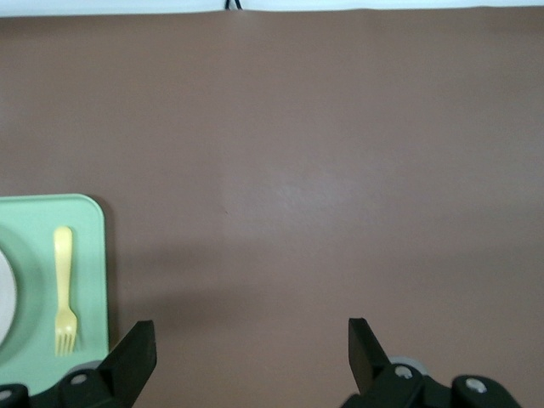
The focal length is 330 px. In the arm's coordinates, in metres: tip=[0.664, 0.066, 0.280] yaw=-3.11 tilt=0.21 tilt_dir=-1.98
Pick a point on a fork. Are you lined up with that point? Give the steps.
Fork: pixel (65, 320)
Going straight down, the gripper lands at: (245, 264)
Offset right in the picture: about -0.228 m
Offset up in the picture: about -0.064 m
Picture right, in the arm's axes = (cos(yaw), sin(yaw)) = (cos(-3.11), sin(-3.11)) = (-1.000, -0.032)
Picture up, in the arm's axes = (-sin(yaw), cos(yaw)) = (0.032, -1.000)
Move = offset right * picture right + offset up * picture up = -0.228 * (-1.000, -0.032) + (-0.064) * (0.032, -1.000) = (0.226, 0.071) m
Target = tip + move = (0.664, 0.066) + (0.226, 0.071) = (0.890, 0.137) m
Length of the move = sqrt(0.226^2 + 0.071^2) = 0.237 m
Lined up (within 0.02 m)? 0.237 >= 0.02, so no
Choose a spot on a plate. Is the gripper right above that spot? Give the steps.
Plate: pixel (8, 292)
Going straight down, the gripper lands at: (245, 264)
Offset right in the picture: about -0.294 m
Offset up in the picture: about -0.027 m
Picture right, in the arm's axes = (cos(yaw), sin(yaw)) = (cos(-3.11), sin(-3.11)) = (-1.000, -0.032)
Picture up, in the arm's axes = (-sin(yaw), cos(yaw)) = (0.032, -1.000)
Move = offset right * picture right + offset up * picture up = -0.294 * (-1.000, -0.032) + (-0.027) * (0.032, -1.000) = (0.293, 0.036) m
Target = tip + move = (0.664, 0.066) + (0.293, 0.036) = (0.957, 0.102) m
Length of the move = sqrt(0.293^2 + 0.036^2) = 0.295 m
Lined up (within 0.02 m)? 0.295 >= 0.02, so no
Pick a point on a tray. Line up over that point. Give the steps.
Tray: pixel (29, 218)
Going straight down, the gripper lands at: (245, 264)
Offset right in the picture: about -0.275 m
Offset up in the picture: about 0.066 m
Picture right, in the arm's axes = (cos(yaw), sin(yaw)) = (cos(-3.11), sin(-3.11)) = (-1.000, -0.032)
Picture up, in the arm's axes = (-sin(yaw), cos(yaw)) = (0.032, -1.000)
Move = offset right * picture right + offset up * picture up = -0.275 * (-1.000, -0.032) + 0.066 * (0.032, -1.000) = (0.277, -0.057) m
Target = tip + move = (0.664, 0.066) + (0.277, -0.057) = (0.941, 0.009) m
Length of the move = sqrt(0.277^2 + (-0.057)^2) = 0.283 m
Lined up to begin with (within 0.02 m)? 0.283 >= 0.02, so no
